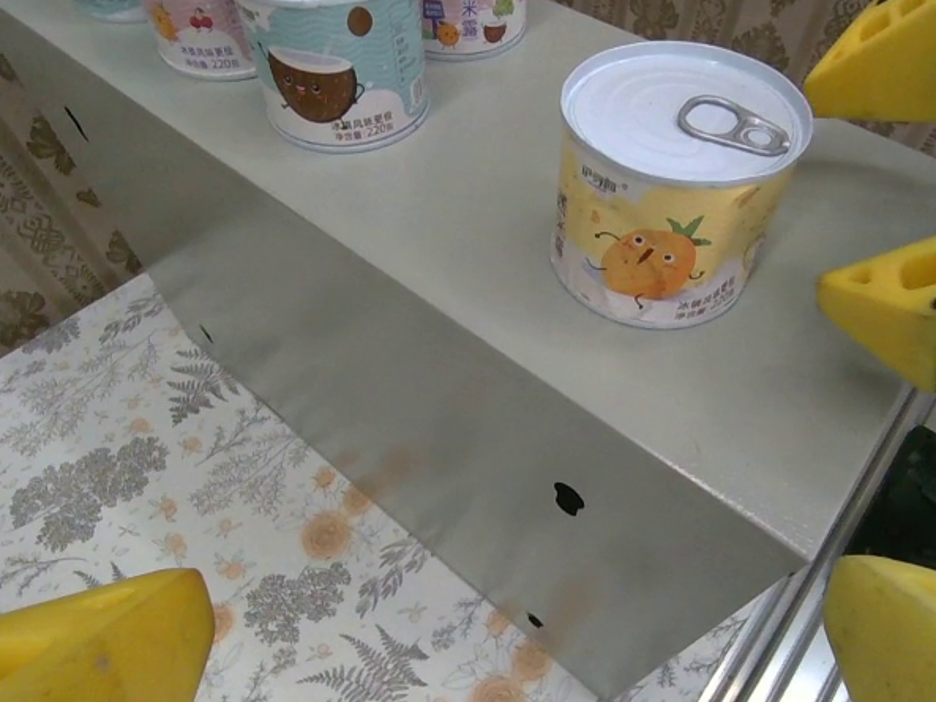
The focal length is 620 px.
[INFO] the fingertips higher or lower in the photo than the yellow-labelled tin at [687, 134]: Lower
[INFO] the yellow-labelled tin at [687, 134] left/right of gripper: Right
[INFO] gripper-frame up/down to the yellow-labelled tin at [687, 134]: 55 mm up
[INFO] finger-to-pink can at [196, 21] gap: 299 mm
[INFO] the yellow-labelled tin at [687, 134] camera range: 179 mm
